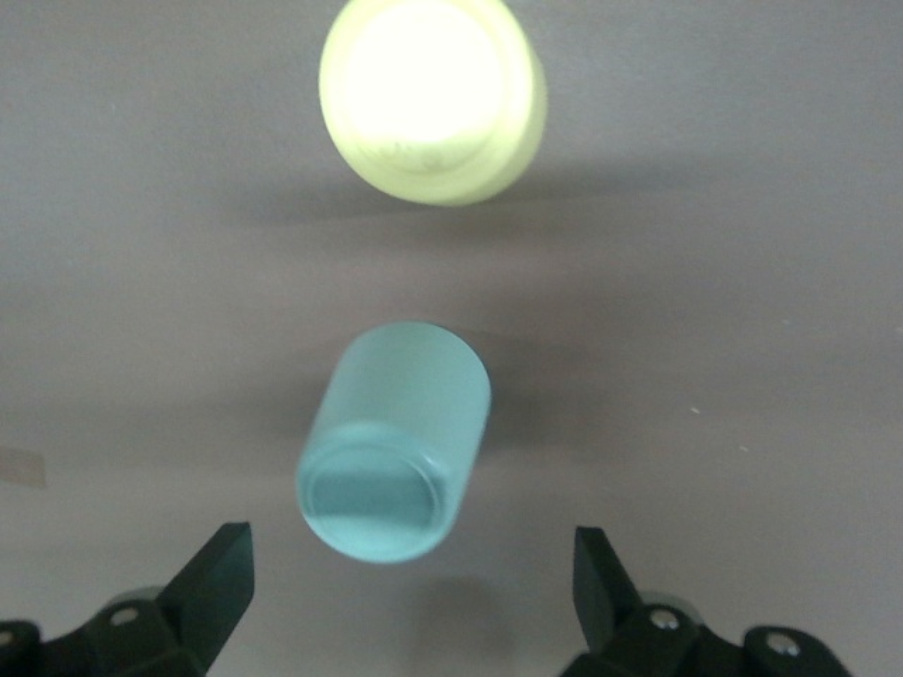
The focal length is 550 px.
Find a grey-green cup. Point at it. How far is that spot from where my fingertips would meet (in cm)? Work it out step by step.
Where the fingertips would meet: pixel (419, 539), depth ≈ 16.4 cm
Grey-green cup: pixel (392, 446), depth ≈ 17.3 cm
Forward = object depth − fingertip depth = 17.3 − 16.4 = 0.9 cm
Right of the fingertips ≈ -0.9 cm
Down from the fingertips ≈ -2.6 cm
Straight-line distance = √(forward² + right² + down²) = √(0.9² + (-0.9)² + (-2.6)²) = 2.9 cm
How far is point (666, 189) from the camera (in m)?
0.223
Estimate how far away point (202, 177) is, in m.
0.235
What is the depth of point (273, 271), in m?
0.247
